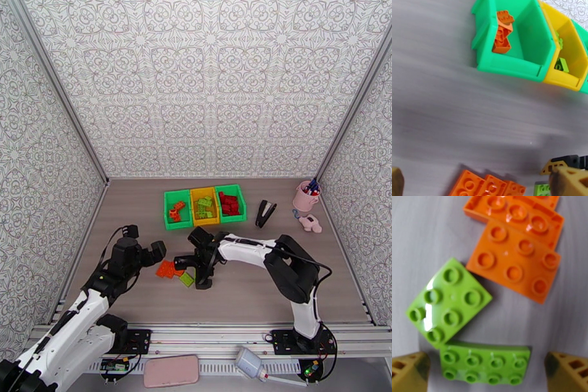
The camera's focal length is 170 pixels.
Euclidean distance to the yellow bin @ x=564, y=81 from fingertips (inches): 10.9
